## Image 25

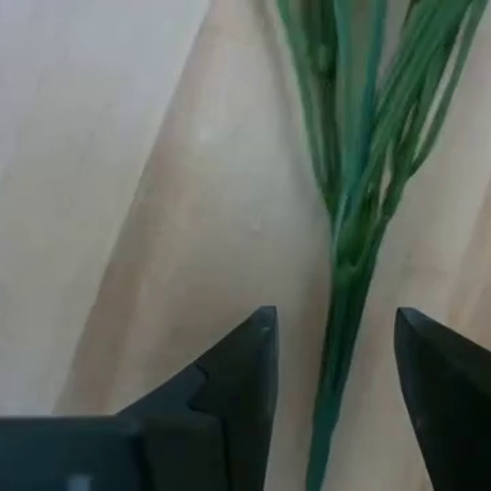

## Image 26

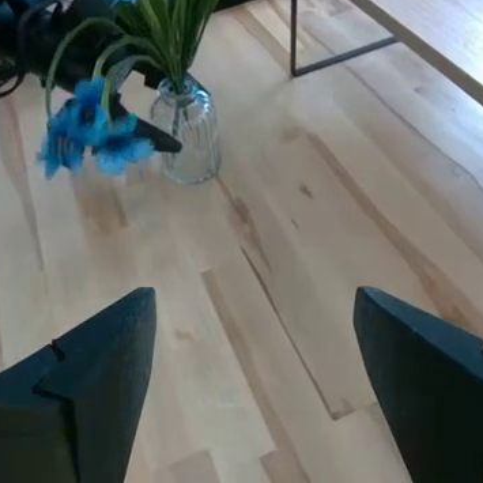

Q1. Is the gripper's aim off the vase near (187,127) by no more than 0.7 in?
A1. no

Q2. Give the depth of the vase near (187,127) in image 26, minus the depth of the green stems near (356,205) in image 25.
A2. 11.5 in

